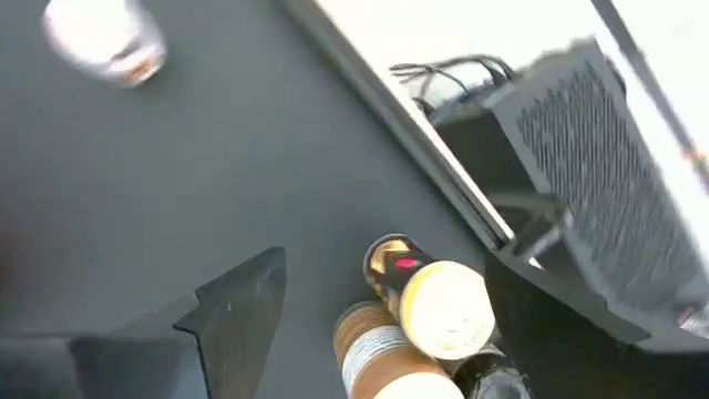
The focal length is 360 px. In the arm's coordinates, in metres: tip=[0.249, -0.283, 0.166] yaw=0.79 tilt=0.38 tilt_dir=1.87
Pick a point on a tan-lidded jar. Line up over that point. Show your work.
Tan-lidded jar: at (390, 371)
Spot straight below the gripper: (329, 218)
Offset right in the image: about 0.023 m
Offset up in the image: about -0.076 m
Image right, in the arm's axes = (cos(yaw), sin(yaw)) = (cos(0.79), sin(0.79)) = (0.704, 0.710)
Image up, in the arm's axes = (-sin(yaw), cos(yaw)) = (-0.710, 0.704)
Move = offset right * image right + offset up * image up = 0.023 * (0.704, 0.710) + (-0.076) * (-0.710, 0.704) = (0.070, -0.037) m
Target = tip + move = (0.249, -0.283) + (0.070, -0.037) = (0.319, -0.320) m
Length of the move = sqrt(0.070^2 + (-0.037)^2) = 0.079 m
Lined up before moving (within 0.02 m)? 0.079 >= 0.02, so no
